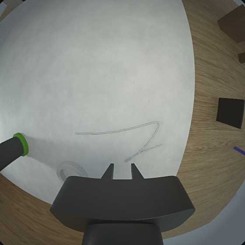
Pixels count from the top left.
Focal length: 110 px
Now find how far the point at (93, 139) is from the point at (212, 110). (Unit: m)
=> around 1.459 m
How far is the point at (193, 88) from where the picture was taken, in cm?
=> around 22.1 cm
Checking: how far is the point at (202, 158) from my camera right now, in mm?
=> around 1159 mm
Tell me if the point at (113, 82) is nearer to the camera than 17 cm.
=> no
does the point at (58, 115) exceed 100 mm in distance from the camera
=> yes
